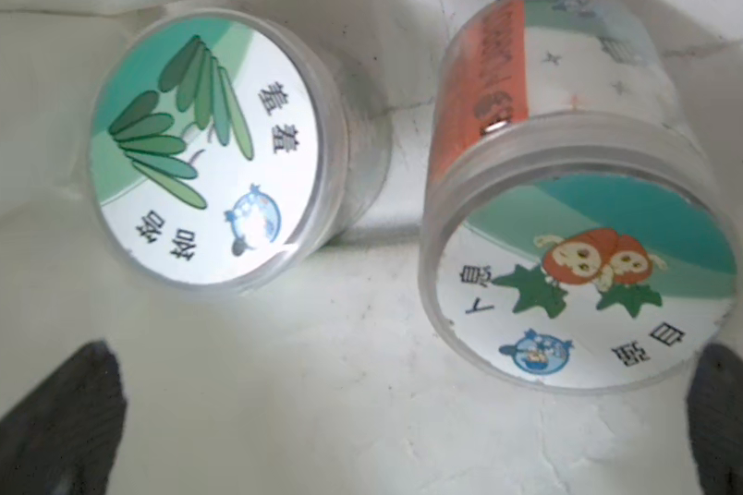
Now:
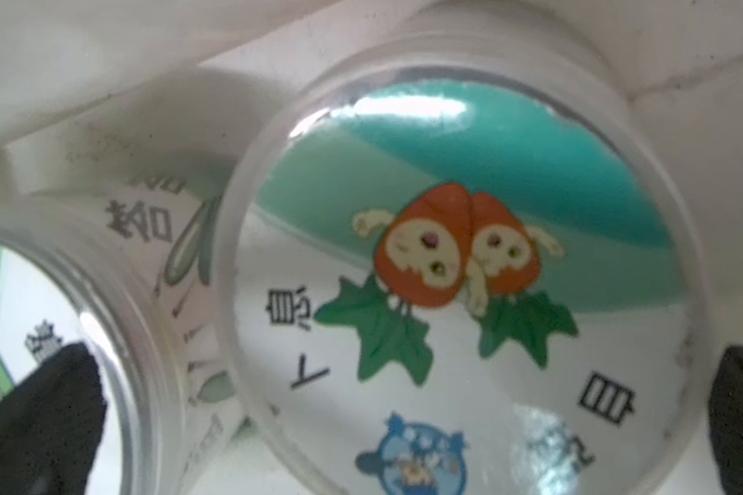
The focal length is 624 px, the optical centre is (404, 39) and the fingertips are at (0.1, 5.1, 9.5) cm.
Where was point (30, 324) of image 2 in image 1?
[265, 83]
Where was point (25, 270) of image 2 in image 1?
[270, 48]
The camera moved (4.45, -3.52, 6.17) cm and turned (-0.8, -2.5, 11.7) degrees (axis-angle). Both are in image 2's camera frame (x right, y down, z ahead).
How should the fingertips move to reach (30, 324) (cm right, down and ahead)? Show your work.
In image 1: (265, 83)
Lens distortion: small
Corrected for the turn = (265, 83) rotated by (0.8, 2.5, -11.7) degrees = (304, 98)
Shift in x = 304 - 30 = 274 px
Pixels from centre = 304 - 404 = -100 px
Depth = (focal length * move right - pixels from centre * move ahead) / shift = (624 * 4.45 - (-100) * 6.17) / 274 = (2776.8 - (-617)) / 274 = 3393.8 / 274 = 12.4 cm
Right of the camera ~ -7.4 cm
Down from the camera ~ 5.3 cm
From the fingertips = (right, down, depth) - fingertips = (-7.4, 5.3, 12.4) - (0.1, 5.1, 9.5) = (-7.5, 0.2, 2.9) cm
Between the fingers? no
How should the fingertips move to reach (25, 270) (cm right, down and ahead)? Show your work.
In image 1: (270, 48)
Lens distortion: small
Corrected for the turn = (270, 48) rotated by (0.8, 2.5, -11.7) degrees = (302, 63)
Shift in x = 302 - 25 = 277 px
Pixels from centre = 302 - 404 = -102 px
Depth = (focal length * move right - pixels from centre * move ahead) / shift = (624 * 4.45 - (-102) * 6.17) / 277 = (2776.8 - (-629.34)) / 277 = 3406.14 / 277 = 12.3 cm
Right of the camera ~ -7.5 cm
Down from the camera ~ 4.2 cm
From the fingertips = (right, down, depth) - fingertips = (-7.5, 4.2, 12.3) - (0.1, 5.1, 9.5) = (-7.6, -0.9, 2.8) cm
Between the fingers? no
